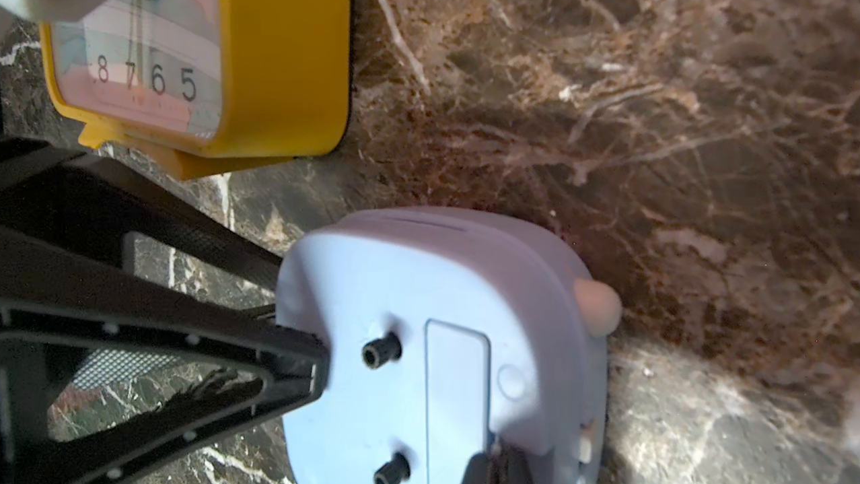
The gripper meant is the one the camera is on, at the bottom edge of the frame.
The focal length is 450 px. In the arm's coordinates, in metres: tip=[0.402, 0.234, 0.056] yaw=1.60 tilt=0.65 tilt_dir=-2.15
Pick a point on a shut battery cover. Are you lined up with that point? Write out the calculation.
Shut battery cover: at (454, 429)
Spot straight below the gripper: (525, 438)
Error right in the picture ~ -0.017 m
Error up in the picture ~ -0.002 m
Picture right, in the arm's axes = (cos(yaw), sin(yaw)) = (cos(1.60), sin(1.60)) = (-0.029, 1.000)
Picture up, in the arm's axes = (-sin(yaw), cos(yaw)) = (-1.000, -0.029)
Move = error right * picture right + error up * picture up = -0.017 * (-0.029, 1.000) + (-0.002) * (-1.000, -0.029) = (0.002, -0.017) m
New position = tip + move = (0.402, 0.234) + (0.002, -0.017) = (0.404, 0.217) m
Length of the move = sqrt(0.002**2 + (-0.017)**2) = 0.017 m
Lined up (within 0.02 m)? 0.017 < 0.02, so yes
